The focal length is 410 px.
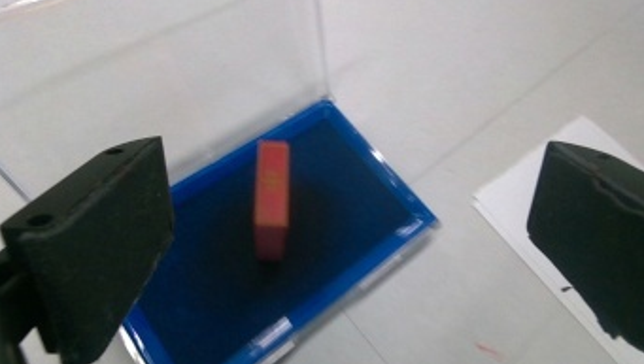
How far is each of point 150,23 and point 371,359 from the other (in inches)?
8.51

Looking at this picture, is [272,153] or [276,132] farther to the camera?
[276,132]

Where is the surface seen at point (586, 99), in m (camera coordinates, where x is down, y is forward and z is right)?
(-0.052, 0.258, 0.167)

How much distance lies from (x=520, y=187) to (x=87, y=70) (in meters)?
0.24

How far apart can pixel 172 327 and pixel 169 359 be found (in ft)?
0.04

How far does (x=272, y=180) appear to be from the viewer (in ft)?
0.49

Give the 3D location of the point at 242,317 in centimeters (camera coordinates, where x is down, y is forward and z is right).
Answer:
(5.3, 15.8, -3.1)

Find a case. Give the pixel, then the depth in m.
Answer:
(206, 317), 0.157 m

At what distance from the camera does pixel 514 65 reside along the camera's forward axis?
0.865 ft

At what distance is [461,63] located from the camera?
25.8 centimetres

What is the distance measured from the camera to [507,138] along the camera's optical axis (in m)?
0.23

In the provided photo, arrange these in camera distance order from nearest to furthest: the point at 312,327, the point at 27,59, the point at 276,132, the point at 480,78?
the point at 312,327 → the point at 276,132 → the point at 27,59 → the point at 480,78

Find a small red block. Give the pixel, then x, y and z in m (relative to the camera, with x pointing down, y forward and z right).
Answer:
[272,198], at (0.006, 0.145, -0.017)

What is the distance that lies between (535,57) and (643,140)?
8.2 centimetres

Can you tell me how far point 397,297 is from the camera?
0.605ft

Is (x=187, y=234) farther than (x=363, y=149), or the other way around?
(x=363, y=149)

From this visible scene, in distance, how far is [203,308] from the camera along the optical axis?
158 mm

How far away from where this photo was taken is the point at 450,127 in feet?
0.77

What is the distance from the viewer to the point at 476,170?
22.2 centimetres
